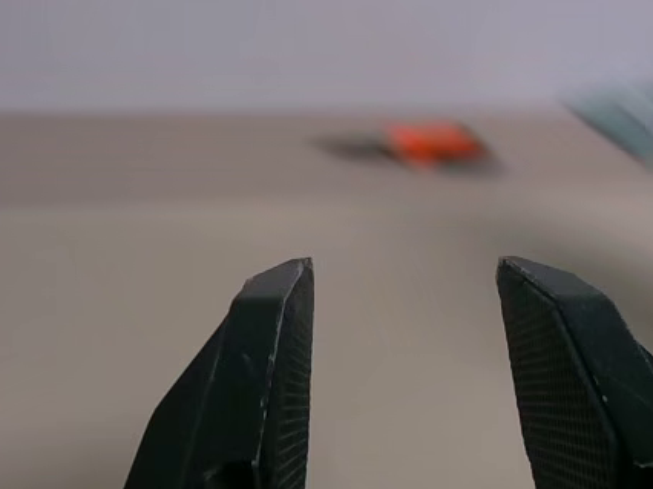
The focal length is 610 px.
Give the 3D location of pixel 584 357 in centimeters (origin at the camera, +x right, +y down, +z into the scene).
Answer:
(2.9, 1.3, 6.8)

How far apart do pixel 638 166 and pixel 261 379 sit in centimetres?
55.2

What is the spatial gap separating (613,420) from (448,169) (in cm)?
45.4

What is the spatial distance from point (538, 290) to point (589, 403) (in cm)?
2.0

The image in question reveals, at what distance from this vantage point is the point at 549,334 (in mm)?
76

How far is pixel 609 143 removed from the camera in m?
0.574

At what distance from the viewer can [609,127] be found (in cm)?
59.9

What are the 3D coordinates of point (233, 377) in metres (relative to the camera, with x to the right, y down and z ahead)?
(-0.010, 0.015, 0.069)

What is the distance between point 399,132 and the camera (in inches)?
22.21

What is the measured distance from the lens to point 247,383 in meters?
0.068

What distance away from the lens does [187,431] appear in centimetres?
6.5

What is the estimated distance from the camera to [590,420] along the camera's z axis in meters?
0.064

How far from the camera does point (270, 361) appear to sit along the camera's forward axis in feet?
0.230

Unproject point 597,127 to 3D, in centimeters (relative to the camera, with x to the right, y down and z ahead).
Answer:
(27.4, -11.8, 60.2)

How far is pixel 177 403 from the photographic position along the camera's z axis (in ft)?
0.228
